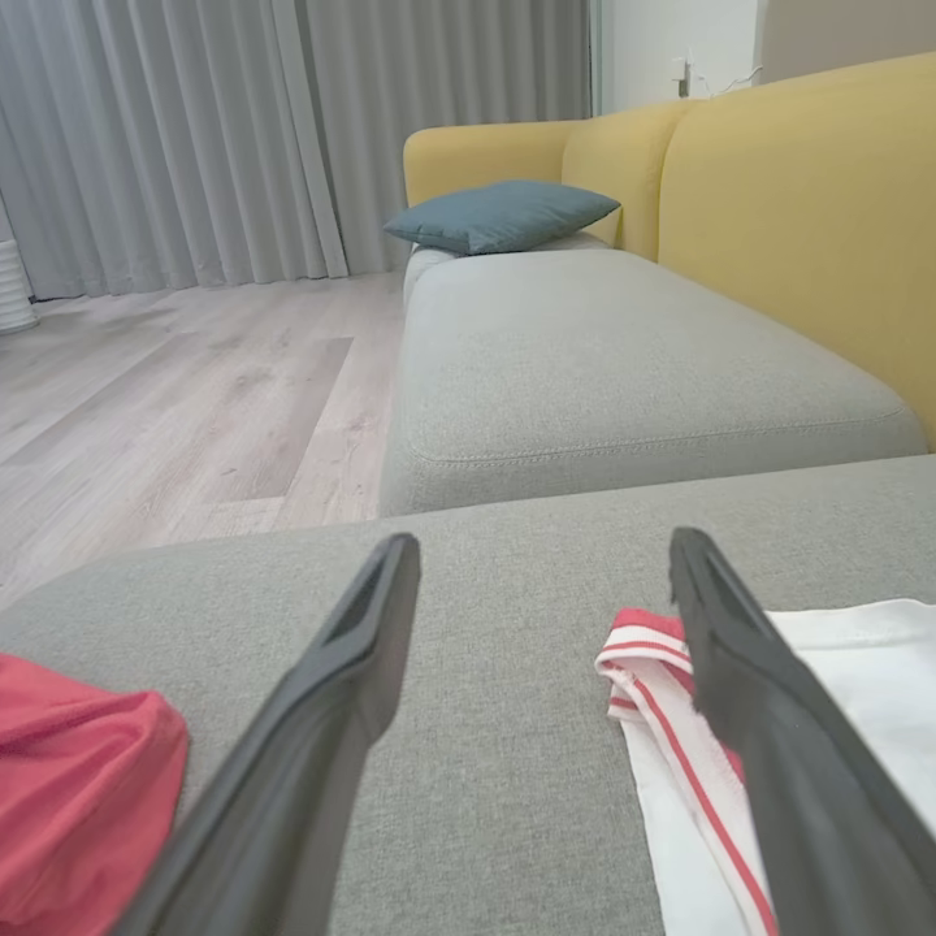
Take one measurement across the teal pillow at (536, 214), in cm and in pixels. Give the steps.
Actual span ≈ 65.9 cm
Opposite edges: (384, 229), (619, 206)
Apparent span = √((619 - 384)² + (229 - 206)²) = 236 px
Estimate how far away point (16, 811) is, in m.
0.192
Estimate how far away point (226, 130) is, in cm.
312.9
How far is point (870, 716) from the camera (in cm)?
21.6
